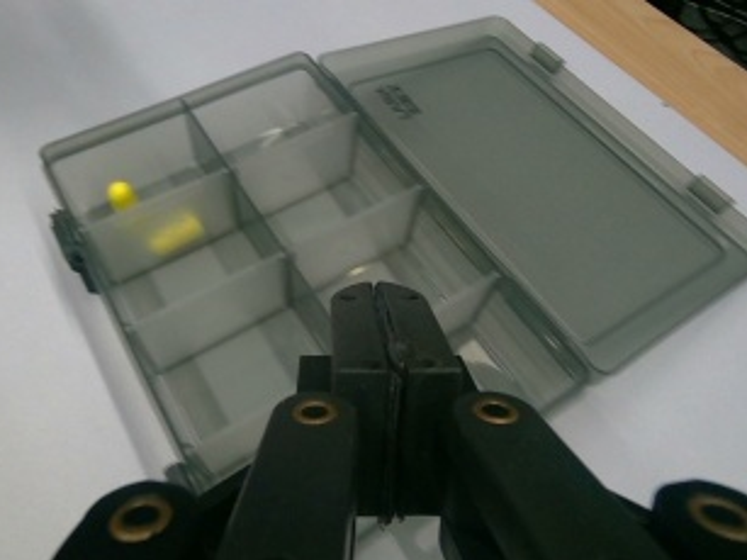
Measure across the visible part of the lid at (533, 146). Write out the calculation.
Physical span ≈ 20.1 cm
Endpoints: (428, 33), (689, 312)
Apparent span = √((689 - 428)² + (312 - 33)²) = 382 px
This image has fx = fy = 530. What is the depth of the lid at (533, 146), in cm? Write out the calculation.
Distance from the camera = focal length · physical span / apparent span = 530 · 20.1 / 382 = 27.9 cm
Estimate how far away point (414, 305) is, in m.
0.096
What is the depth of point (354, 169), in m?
0.265
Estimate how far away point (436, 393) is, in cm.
7.7
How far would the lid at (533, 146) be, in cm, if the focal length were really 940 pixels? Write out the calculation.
Distance from the camera = focal length · physical span / apparent span = 940 · 20.1 / 382 = 49.5 cm
